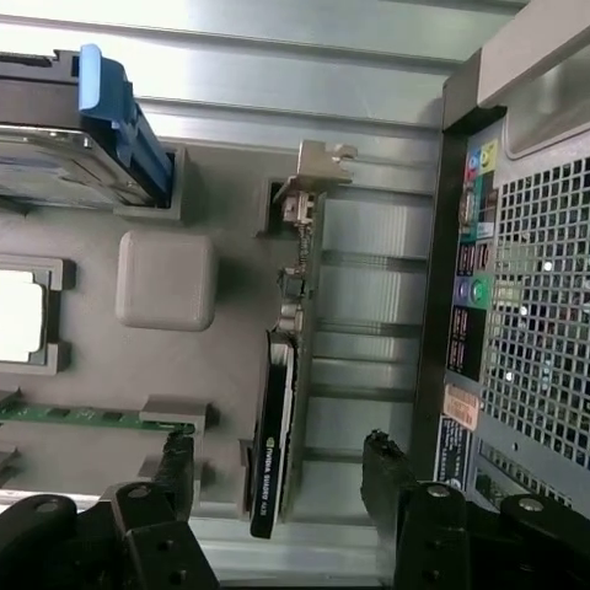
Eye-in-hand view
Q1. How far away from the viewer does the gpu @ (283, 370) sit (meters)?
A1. Around 0.209 meters.

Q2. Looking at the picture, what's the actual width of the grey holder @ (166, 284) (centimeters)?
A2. That'd be about 2.9 centimeters.

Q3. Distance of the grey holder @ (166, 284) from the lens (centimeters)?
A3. 14.1 centimeters or so.

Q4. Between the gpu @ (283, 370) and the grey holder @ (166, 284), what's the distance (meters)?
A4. 0.085 meters or so.

